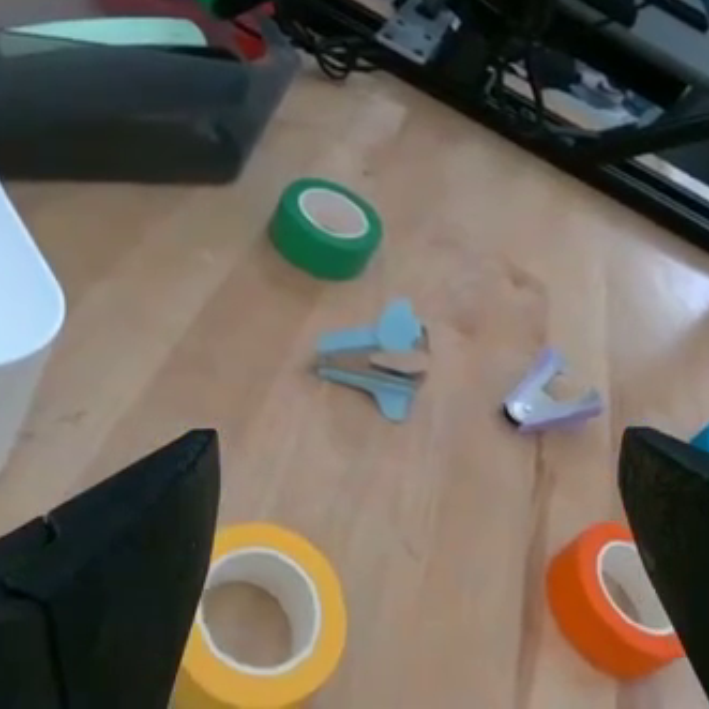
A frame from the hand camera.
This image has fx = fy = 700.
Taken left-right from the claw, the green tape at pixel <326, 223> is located 2.6 cm left.
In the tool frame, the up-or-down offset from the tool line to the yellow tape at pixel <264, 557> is 10.0 cm down.
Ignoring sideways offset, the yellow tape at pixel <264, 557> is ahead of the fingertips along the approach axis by 10.2 cm.
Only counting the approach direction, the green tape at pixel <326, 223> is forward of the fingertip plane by 29.0 cm.
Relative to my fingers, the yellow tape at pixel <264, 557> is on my left.
